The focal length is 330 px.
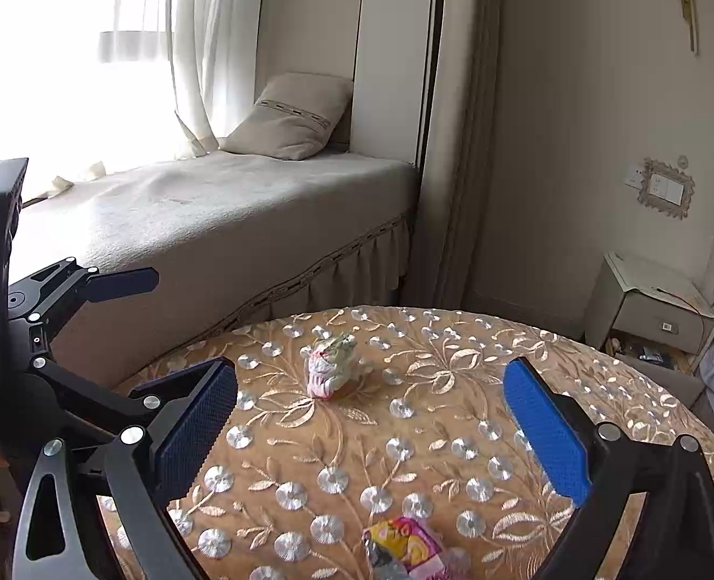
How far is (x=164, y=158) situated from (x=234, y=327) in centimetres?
82.8

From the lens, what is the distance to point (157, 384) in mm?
119

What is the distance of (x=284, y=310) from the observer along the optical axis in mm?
532

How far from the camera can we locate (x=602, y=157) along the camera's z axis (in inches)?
36.89

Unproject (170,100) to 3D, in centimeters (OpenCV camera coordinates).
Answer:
(-61.5, -60.2, 81.7)

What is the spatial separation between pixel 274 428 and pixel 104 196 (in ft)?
1.929

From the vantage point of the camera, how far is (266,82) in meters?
1.096

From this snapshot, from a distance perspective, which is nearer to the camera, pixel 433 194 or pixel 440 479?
pixel 440 479

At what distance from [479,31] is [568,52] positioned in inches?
21.05

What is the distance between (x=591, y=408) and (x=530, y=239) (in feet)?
3.549

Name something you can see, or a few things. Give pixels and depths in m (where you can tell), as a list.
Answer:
- worktop (480, 405): 0.305 m
- pink wrapper (426, 561)

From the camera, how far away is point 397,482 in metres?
0.233

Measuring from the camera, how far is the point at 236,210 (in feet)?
1.423

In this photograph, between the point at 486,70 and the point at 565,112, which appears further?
the point at 565,112

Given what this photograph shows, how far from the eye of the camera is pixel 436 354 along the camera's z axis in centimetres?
37.2

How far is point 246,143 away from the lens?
3.110 ft

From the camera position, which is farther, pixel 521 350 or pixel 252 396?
pixel 521 350

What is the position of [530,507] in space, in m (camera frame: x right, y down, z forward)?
(0.138, 0.180, 0.200)
